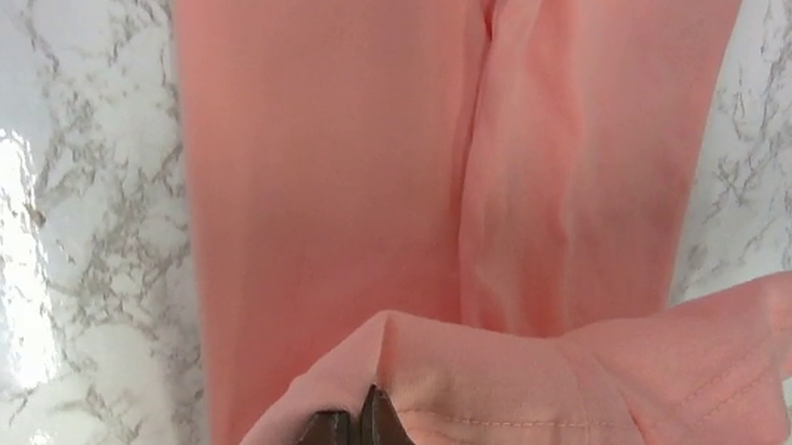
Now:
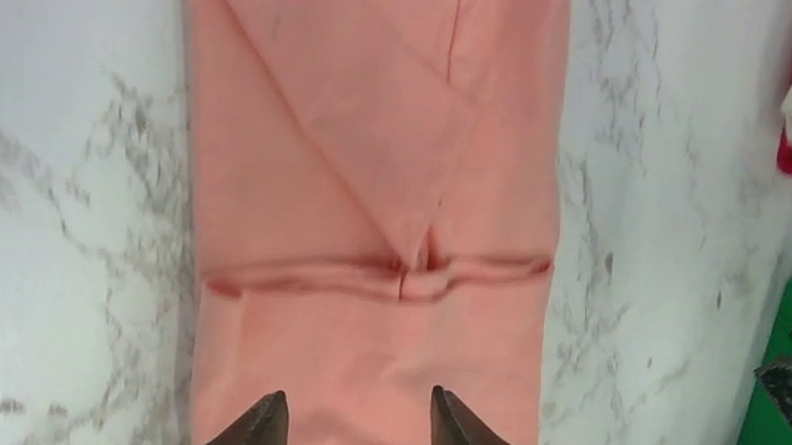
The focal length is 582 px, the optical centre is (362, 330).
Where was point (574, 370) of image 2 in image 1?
[738, 201]
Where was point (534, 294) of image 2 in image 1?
[696, 68]
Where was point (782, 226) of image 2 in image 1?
out of view
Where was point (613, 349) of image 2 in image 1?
out of view
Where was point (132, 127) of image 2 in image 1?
out of view
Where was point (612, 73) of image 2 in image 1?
out of view
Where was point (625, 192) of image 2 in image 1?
out of view
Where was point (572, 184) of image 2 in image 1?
out of view
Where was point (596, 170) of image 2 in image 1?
out of view
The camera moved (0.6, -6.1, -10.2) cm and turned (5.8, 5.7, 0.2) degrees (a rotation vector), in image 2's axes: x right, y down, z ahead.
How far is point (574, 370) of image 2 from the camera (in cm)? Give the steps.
Same point in image 1: (738, 201)
Lens distortion: small
Corrected for the turn = (738, 201) rotated by (-5.8, -5.7, -0.2) degrees = (655, 266)
Shift in y = 266 - 370 = -104 px
Pixels from centre = 266 - 330 = -64 px
Depth = (focal length * move down - pixels from centre * move ahead) / shift = (582 * (-6.1) - (-64) * (-10.2)) / (-104) = (-3550.2 - 652.8) / (-104) = -4203 / (-104) = 40.4 cm
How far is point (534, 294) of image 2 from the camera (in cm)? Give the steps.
Same point in image 1: (696, 68)
Lens distortion: small
Corrected for the turn = (696, 68) rotated by (-5.8, -5.7, -0.2) degrees = (611, 146)
Shift in y = 146 - 294 = -148 px
Pixels from centre = 146 - 330 = -184 px
Depth = (focal length * move down - pixels from centre * move ahead) / shift = (582 * (-6.1) - (-184) * (-10.2)) / (-148) = (-3550.2 - 1876.8) / (-148) = -5427 / (-148) = 36.7 cm
